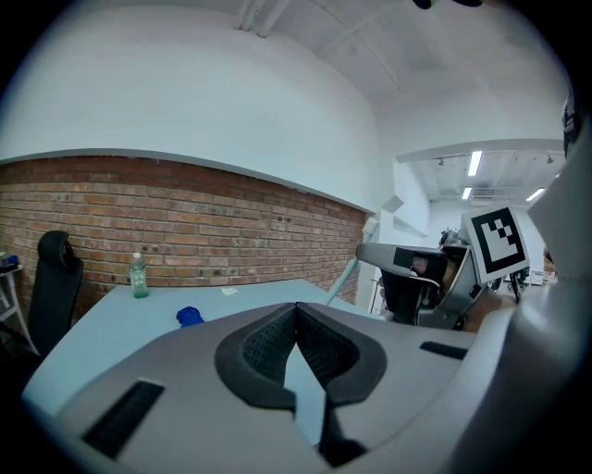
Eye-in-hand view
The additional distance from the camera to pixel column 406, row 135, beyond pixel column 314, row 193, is 24 centimeters.
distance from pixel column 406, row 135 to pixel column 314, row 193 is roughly 161 centimeters
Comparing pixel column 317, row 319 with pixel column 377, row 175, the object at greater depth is pixel column 377, row 175.
